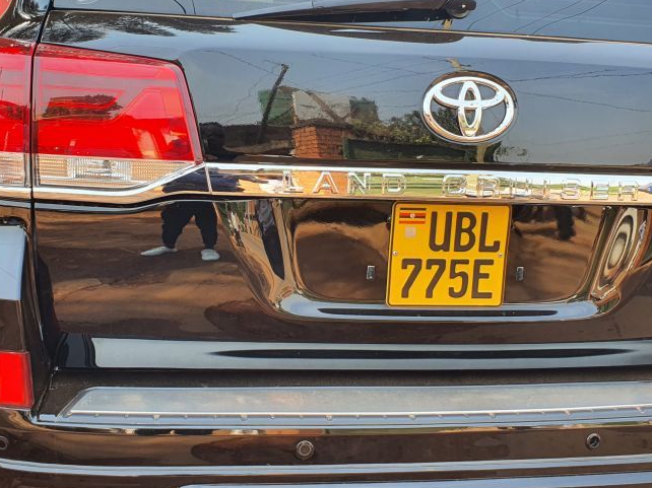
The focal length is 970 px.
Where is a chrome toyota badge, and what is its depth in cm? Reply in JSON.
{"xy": [468, 108], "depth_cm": 173.2}
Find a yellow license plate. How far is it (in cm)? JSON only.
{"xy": [447, 255], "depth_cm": 177.5}
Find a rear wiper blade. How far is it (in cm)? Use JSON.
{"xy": [375, 6], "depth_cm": 183.9}
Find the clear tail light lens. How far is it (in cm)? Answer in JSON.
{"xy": [69, 118], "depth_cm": 171.3}
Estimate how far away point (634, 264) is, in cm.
183.8
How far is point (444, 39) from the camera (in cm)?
181.9
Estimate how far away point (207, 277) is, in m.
1.773
